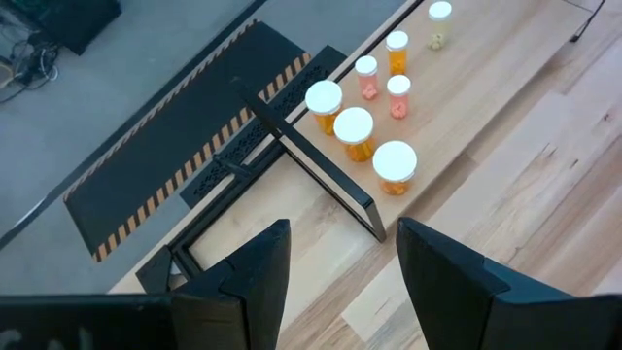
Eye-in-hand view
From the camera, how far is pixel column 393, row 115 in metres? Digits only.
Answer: 0.419
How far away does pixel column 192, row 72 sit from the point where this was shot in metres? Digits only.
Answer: 1.796
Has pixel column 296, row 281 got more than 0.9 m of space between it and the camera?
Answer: no
